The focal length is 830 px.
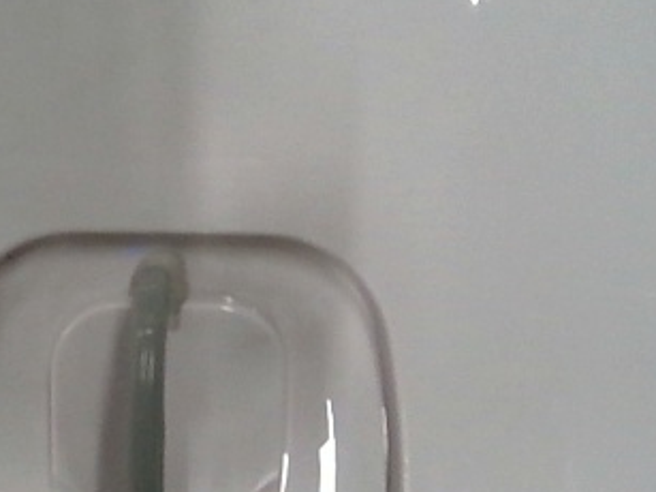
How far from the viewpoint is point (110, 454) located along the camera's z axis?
0.578 ft

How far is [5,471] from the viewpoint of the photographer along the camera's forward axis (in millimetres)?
173

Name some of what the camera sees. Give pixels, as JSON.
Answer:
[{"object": "recessed clear handle", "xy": [152, 392]}]

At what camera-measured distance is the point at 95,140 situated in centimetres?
16.1

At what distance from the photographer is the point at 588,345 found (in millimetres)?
182

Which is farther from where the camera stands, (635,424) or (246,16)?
(635,424)

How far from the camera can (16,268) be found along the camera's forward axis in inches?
6.64

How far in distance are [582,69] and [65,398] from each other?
0.127 metres

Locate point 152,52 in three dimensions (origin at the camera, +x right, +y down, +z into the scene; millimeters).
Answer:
(-34, -38, 160)

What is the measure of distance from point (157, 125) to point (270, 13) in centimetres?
3.1

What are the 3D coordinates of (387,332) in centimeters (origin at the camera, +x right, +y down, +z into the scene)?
(1.2, 1.9, 18.3)

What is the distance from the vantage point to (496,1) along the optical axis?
17.2 cm

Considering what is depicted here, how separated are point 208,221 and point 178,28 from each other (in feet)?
0.127

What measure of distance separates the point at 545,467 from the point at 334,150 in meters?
0.081

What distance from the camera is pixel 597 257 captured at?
0.592ft

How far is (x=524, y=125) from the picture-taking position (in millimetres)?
176
